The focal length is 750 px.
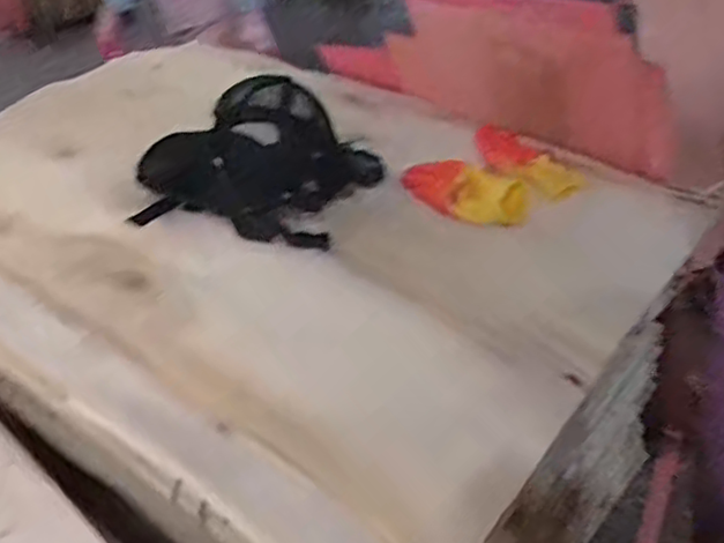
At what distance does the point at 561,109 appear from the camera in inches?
53.18

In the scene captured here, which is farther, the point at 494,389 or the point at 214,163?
the point at 214,163

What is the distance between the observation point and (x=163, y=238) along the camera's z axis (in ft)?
3.63

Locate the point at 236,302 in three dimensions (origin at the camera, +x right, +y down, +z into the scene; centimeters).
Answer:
(-16.7, 4.1, 100.5)

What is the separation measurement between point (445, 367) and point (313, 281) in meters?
0.23

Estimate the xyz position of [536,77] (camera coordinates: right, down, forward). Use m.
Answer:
(0.302, -0.335, 1.277)

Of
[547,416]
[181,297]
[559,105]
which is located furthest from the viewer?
[559,105]

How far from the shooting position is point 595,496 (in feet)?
5.27

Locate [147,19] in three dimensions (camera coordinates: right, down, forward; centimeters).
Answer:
(-77.4, -91.2, 274.2)

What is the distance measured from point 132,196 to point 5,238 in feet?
0.62

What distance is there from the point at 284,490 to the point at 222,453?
0.313 feet

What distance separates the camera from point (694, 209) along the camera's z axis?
1.23 m

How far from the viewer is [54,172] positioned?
4.057 feet

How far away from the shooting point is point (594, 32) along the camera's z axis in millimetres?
1063

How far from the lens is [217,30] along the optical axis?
2.37 metres

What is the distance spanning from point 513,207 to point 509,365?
27.1 cm

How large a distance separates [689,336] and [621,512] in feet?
1.59

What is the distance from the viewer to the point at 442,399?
93.3 centimetres

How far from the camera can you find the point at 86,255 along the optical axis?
1.09 meters

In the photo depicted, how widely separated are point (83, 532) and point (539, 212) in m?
0.76

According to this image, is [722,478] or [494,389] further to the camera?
[722,478]

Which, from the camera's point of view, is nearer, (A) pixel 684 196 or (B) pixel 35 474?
(B) pixel 35 474

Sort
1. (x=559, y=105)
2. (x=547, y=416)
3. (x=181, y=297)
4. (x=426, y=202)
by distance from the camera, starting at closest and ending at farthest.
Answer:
(x=547, y=416) < (x=181, y=297) < (x=426, y=202) < (x=559, y=105)
